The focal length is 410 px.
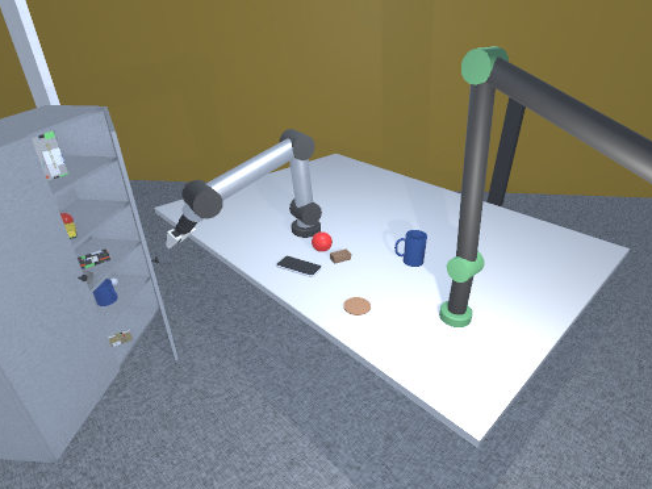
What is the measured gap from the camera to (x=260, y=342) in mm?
2068

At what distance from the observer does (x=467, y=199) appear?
1.03 metres

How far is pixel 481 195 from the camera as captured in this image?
3.366ft

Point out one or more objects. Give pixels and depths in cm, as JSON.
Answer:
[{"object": "mug", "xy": [413, 247], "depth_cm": 144.8}, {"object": "phone", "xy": [299, 266], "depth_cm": 148.5}]

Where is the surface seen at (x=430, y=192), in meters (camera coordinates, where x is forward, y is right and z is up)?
(2.086, 0.538, 0.267)

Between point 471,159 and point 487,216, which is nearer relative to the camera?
point 471,159

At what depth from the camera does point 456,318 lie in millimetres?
1184

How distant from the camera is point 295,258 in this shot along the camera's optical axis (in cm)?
153.2

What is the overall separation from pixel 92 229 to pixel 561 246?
192.2cm

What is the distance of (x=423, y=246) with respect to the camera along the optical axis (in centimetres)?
145.3

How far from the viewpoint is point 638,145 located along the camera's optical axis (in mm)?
686

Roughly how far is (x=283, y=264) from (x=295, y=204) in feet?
0.98

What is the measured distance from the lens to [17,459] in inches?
60.83

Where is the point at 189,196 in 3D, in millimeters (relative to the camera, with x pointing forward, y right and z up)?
(1258, -414, 146)

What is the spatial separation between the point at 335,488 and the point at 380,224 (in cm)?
104.0

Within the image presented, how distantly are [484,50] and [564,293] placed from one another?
87.7 centimetres
